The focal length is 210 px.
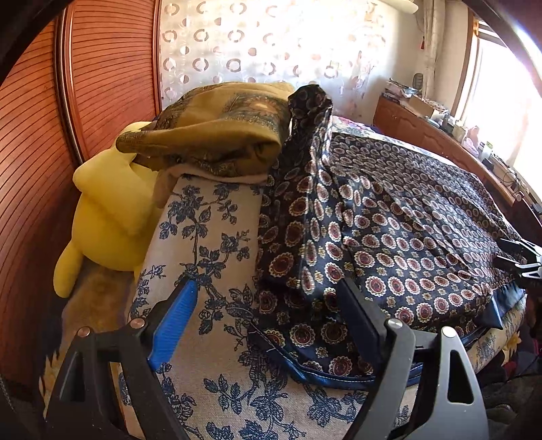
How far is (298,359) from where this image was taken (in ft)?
0.302

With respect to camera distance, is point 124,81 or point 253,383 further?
point 124,81

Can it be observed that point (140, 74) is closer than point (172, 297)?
No

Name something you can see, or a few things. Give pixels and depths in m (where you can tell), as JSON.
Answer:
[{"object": "blue-floral bedspread", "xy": [203, 258], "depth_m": 0.136}, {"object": "wooden slatted wardrobe", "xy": [30, 142]}, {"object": "yellow plush toy", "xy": [105, 210], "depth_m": 0.242}, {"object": "folded olive-gold cloth", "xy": [216, 126], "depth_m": 0.147}]

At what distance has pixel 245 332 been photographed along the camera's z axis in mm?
106

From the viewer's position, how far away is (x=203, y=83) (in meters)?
1.540

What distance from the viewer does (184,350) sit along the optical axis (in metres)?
0.094

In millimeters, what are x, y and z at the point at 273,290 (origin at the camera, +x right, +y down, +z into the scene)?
(4, 35, 113)

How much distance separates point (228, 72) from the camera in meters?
1.492

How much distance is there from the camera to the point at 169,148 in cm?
15.3

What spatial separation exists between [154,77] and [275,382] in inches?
49.82

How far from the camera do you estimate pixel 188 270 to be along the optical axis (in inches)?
5.05

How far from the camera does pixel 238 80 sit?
1559mm

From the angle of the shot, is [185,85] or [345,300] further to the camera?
[185,85]

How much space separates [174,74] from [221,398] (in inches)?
86.67

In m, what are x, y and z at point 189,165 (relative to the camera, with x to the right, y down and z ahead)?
(-0.072, -0.057, 0.178)

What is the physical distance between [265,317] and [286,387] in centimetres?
4.2

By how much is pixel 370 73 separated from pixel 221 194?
2.262m
